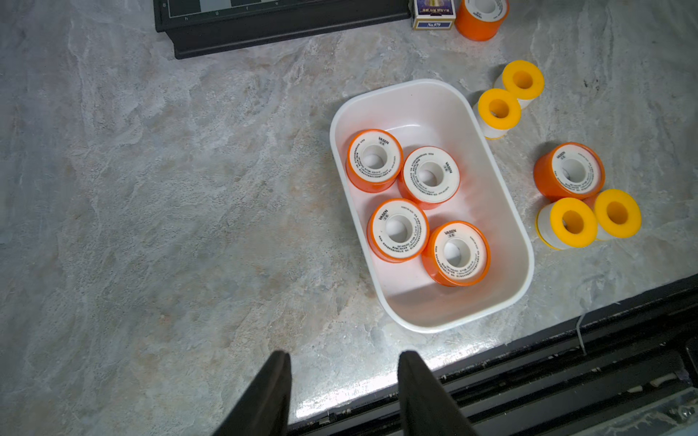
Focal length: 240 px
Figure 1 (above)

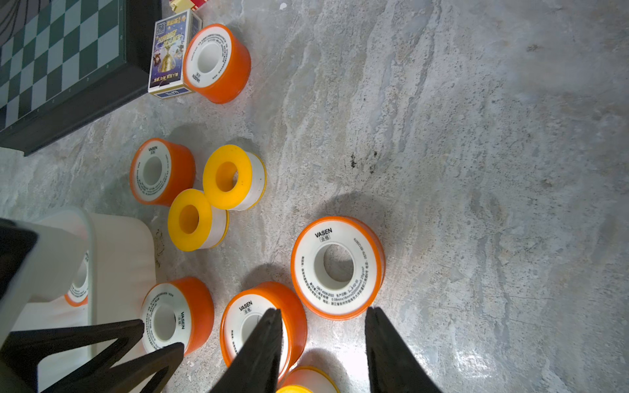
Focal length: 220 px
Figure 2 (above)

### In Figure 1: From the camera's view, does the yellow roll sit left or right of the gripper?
Right

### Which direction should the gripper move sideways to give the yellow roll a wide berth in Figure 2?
Right

